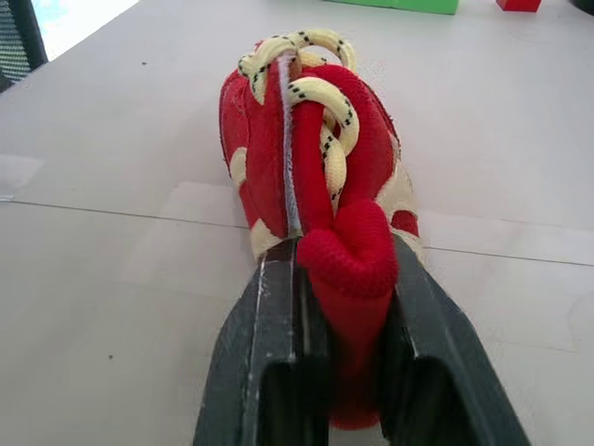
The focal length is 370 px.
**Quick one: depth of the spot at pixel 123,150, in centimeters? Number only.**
16.2

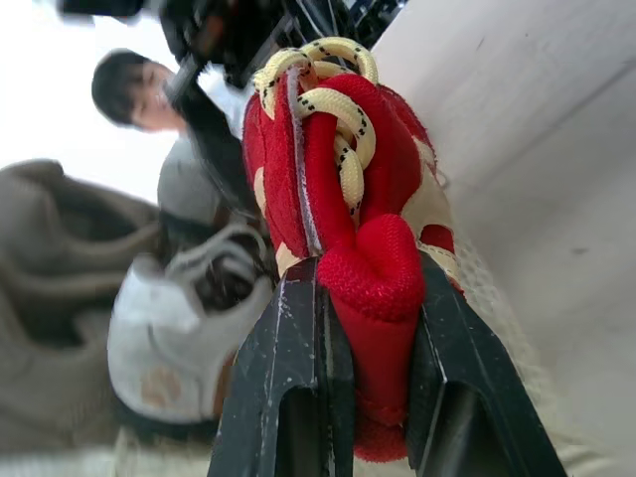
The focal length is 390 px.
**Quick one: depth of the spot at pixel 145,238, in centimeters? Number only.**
25.0

